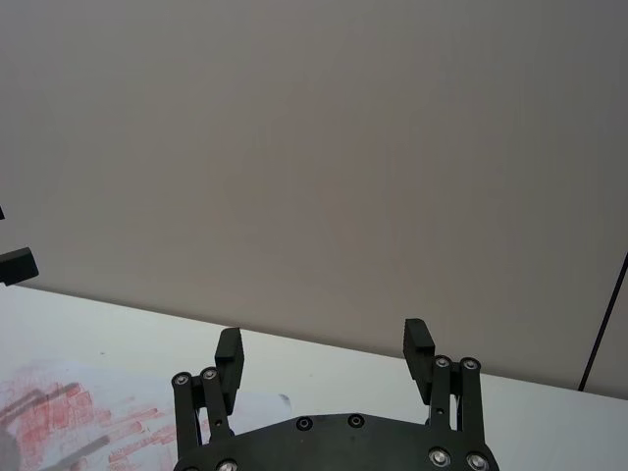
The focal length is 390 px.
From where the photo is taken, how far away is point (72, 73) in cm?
40.9

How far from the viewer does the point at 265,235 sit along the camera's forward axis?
0.428 meters

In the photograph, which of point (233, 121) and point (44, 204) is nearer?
point (233, 121)

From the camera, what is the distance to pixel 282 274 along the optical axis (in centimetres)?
44.3

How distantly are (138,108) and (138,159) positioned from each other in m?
0.057

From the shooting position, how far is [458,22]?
29.8 centimetres

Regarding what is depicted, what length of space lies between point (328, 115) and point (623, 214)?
0.265m

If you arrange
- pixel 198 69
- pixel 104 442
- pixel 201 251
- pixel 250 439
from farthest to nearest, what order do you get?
pixel 201 251 > pixel 198 69 > pixel 104 442 > pixel 250 439

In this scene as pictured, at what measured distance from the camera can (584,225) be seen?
333 millimetres

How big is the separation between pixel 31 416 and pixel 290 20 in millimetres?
424

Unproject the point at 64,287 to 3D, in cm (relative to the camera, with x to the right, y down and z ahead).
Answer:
(-35.8, 7.4, 55.4)

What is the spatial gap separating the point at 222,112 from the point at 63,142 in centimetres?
21.5

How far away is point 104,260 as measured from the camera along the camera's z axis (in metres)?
0.511

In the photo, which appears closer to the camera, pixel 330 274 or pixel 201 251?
pixel 330 274

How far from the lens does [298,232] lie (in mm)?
415

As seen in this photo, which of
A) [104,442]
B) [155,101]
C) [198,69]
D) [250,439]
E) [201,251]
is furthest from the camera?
[201,251]

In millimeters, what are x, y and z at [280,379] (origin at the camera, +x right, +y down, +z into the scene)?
(-34, 152, 408)

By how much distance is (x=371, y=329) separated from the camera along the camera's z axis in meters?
0.442

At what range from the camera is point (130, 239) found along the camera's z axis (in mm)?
484

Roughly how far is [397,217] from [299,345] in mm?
194

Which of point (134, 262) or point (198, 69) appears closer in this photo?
point (198, 69)

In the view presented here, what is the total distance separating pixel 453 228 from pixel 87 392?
39.3 cm

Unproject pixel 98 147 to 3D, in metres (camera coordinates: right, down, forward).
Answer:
(-0.244, -0.101, 0.439)
